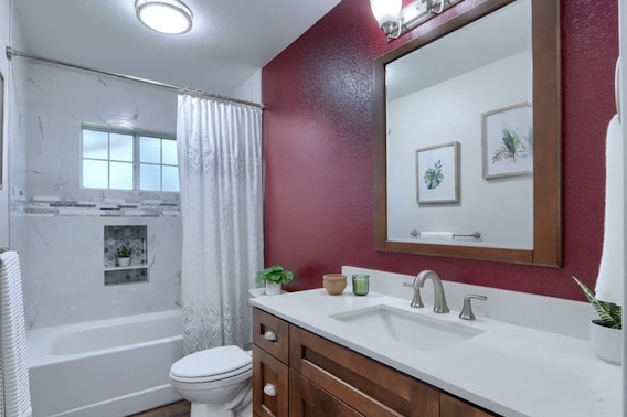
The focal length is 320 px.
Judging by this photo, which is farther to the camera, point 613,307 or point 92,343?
point 92,343

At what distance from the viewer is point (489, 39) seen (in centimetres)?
122

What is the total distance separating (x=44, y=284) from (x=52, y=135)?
1.18 meters

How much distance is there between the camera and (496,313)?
3.78ft

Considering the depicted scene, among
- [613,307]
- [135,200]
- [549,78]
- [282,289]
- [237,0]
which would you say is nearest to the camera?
[613,307]

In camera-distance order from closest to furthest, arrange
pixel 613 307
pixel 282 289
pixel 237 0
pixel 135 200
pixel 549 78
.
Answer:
pixel 613 307 < pixel 549 78 < pixel 237 0 < pixel 282 289 < pixel 135 200

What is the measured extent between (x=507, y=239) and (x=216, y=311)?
1.92 meters

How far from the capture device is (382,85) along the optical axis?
5.22ft

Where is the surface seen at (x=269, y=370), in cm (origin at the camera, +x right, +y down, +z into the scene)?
(-19, 69, 136)

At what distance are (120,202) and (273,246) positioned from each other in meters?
1.46

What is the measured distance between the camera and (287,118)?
7.71ft

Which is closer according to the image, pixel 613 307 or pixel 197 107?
pixel 613 307

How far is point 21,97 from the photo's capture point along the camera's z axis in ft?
7.17

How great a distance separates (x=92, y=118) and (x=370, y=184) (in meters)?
2.49

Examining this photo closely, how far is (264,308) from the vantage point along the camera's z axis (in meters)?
1.39

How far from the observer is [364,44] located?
172 centimetres

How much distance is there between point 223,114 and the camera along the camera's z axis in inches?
96.4

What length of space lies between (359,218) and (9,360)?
57.8 inches

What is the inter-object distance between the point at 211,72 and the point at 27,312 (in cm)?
234

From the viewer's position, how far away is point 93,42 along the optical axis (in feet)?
7.22

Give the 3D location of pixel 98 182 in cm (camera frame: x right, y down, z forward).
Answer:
(-192, -23, 284)

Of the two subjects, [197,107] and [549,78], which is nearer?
[549,78]

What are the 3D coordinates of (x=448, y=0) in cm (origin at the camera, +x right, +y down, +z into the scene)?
(53, -82, 130)
